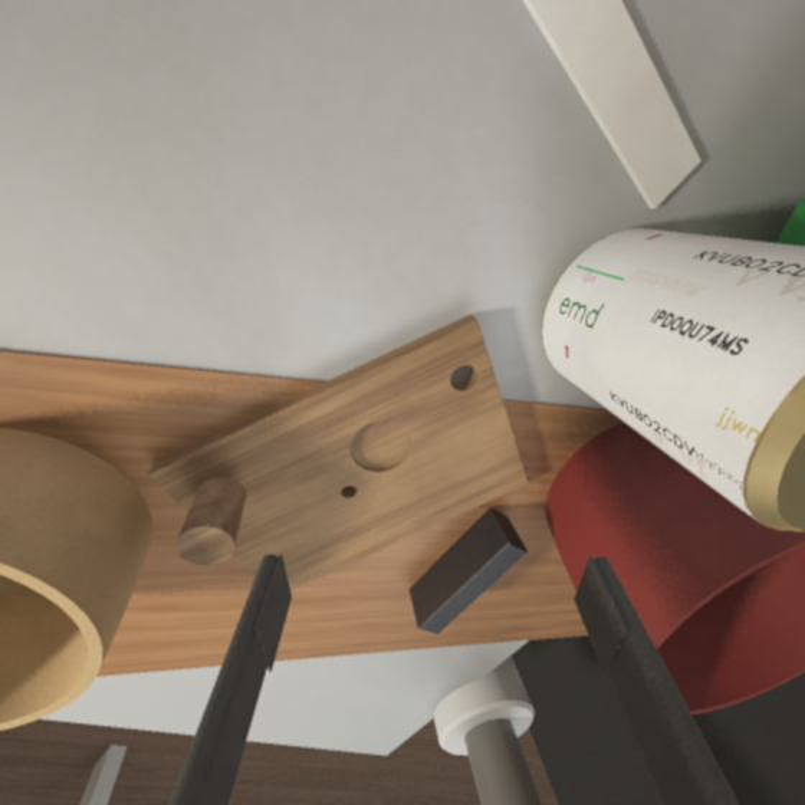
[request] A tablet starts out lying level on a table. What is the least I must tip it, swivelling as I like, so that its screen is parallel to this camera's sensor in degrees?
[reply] 31
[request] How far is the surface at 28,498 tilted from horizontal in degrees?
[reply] 88
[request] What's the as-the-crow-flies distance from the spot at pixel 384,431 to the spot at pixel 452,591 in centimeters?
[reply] 11
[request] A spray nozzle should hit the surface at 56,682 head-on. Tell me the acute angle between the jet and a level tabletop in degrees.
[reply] 1
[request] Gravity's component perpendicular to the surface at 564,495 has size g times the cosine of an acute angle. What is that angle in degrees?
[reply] 79
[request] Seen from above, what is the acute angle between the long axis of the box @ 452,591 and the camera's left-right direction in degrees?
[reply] 52
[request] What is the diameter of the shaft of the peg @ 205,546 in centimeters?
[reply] 2
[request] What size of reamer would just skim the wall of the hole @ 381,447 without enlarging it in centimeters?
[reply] 3
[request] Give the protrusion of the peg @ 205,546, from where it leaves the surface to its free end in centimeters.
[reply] 3
